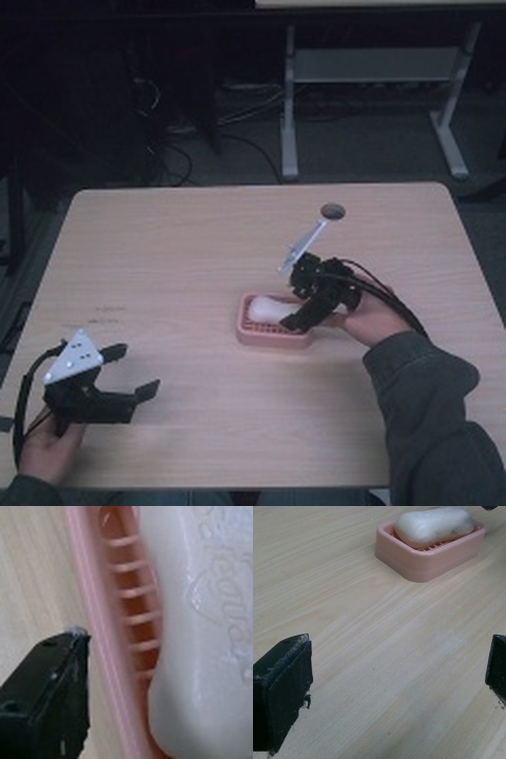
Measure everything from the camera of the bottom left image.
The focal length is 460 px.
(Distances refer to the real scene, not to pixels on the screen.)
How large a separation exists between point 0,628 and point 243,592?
0.098 m

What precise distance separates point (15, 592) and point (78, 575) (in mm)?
44

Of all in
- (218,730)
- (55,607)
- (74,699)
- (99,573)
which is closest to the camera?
(74,699)

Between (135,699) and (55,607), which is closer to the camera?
(135,699)

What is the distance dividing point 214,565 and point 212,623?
0.017 meters

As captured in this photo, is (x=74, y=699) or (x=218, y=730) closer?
(x=74, y=699)

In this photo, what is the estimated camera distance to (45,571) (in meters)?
0.183

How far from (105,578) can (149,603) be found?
0.053ft

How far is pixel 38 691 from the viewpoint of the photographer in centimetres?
7.6

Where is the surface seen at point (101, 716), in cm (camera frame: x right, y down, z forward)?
(-0.9, 3.1, 16.9)

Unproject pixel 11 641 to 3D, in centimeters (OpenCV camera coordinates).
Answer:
(-4.3, 0.3, 17.9)

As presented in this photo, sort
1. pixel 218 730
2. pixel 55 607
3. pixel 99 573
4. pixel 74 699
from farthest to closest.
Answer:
pixel 55 607
pixel 99 573
pixel 218 730
pixel 74 699

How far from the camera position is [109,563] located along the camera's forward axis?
151 millimetres

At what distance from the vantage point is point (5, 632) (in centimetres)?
17.9

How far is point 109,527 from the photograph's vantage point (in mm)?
159

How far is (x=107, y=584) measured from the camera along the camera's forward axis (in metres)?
0.147

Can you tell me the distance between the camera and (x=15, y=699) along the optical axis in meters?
0.074

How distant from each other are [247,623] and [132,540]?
2.05 inches

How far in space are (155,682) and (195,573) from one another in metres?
0.033

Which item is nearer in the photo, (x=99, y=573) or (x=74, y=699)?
(x=74, y=699)

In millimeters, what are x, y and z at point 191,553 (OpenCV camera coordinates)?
(19, -23, 128)

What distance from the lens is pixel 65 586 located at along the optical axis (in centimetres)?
18.1

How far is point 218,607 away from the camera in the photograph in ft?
0.408
